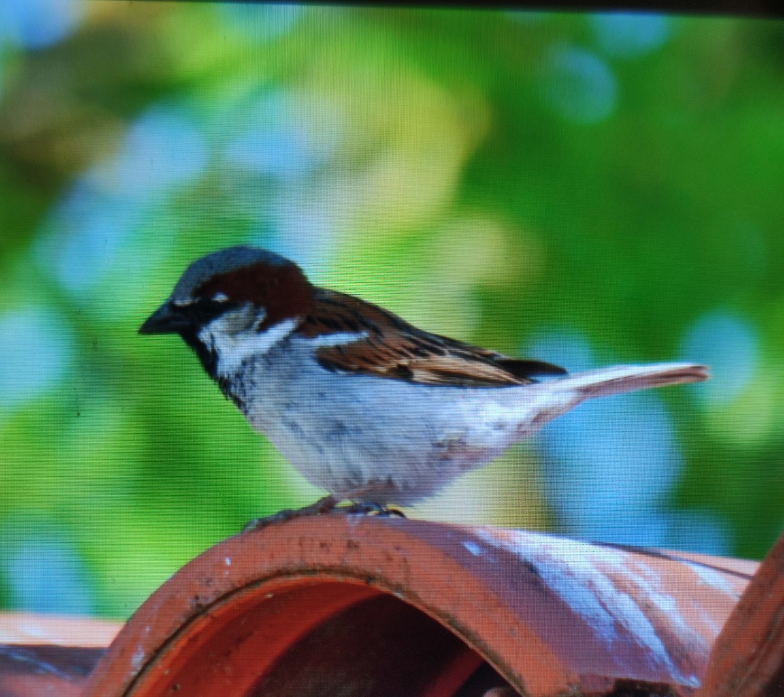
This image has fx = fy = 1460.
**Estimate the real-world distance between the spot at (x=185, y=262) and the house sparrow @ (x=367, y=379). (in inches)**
2

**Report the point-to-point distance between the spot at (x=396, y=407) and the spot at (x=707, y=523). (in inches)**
3

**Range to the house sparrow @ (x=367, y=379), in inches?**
15

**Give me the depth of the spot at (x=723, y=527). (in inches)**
14

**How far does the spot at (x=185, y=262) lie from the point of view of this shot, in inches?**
15

